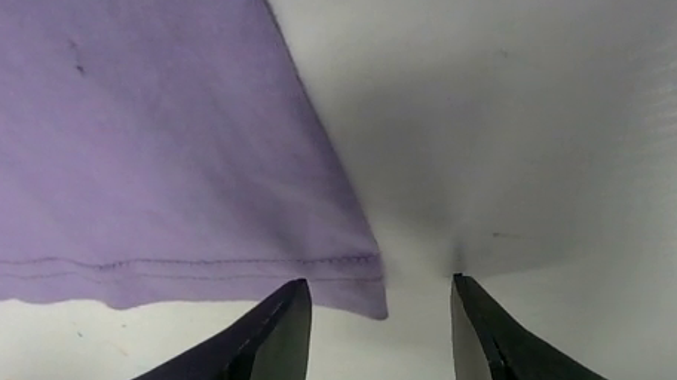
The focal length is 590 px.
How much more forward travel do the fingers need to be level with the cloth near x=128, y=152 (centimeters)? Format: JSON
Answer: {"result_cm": 2.0}
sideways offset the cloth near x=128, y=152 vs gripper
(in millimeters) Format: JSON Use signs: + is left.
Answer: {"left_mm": 60}
